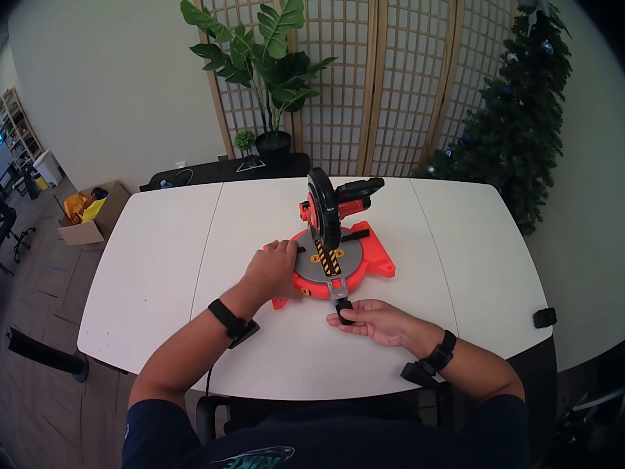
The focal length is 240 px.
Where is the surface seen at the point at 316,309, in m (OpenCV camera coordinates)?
(0.010, 0.156, 0.486)

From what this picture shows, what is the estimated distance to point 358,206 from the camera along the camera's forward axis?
396 mm

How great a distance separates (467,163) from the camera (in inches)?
34.67

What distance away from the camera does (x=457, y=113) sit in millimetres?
1095

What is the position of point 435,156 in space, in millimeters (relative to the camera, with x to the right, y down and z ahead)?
(735, -459, 1232)

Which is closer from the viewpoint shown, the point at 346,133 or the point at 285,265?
the point at 285,265

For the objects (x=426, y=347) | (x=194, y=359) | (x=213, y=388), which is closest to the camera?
(x=194, y=359)

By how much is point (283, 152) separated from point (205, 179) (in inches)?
17.52

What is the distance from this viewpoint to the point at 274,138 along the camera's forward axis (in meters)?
1.114

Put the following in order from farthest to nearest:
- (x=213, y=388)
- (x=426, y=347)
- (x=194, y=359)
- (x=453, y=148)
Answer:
(x=453, y=148)
(x=213, y=388)
(x=426, y=347)
(x=194, y=359)

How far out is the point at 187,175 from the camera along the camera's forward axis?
123.2cm

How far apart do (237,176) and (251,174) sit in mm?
72

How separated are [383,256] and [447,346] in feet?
0.743

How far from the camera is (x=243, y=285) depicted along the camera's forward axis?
0.367 m

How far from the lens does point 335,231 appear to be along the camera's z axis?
364mm

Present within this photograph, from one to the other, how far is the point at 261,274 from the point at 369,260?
0.713 feet

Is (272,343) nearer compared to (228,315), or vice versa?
(228,315)

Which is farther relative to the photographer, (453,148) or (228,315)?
(453,148)

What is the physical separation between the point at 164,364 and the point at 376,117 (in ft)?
4.343

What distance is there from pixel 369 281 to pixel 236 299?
0.950 ft

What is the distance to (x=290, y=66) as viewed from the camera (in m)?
0.895

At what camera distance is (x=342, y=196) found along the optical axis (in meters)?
0.356

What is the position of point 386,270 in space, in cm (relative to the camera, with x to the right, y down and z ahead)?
(15.2, 7.2, 47.1)
